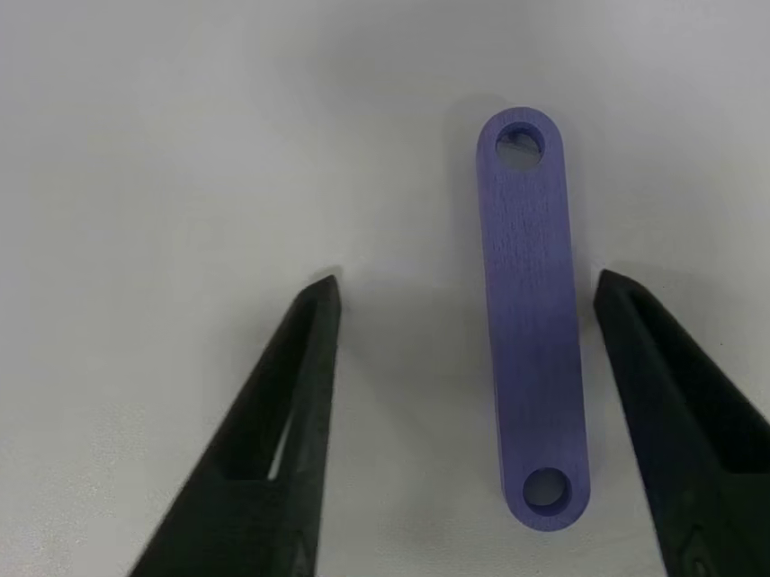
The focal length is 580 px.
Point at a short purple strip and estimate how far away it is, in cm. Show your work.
Position in the image: (532, 320)
Opposite edges: (515, 108), (550, 531)
Size in pixels = sqrt((550 - 515)^2 + (531 - 108)^2) = 424 px
Real size ≈ 8.4 cm
Depth = focal length * real size / size in pixels = 580 * 8.4 / 424 = 11.5 cm
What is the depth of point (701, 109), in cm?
12.0
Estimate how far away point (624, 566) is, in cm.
12.0
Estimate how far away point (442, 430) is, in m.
0.121
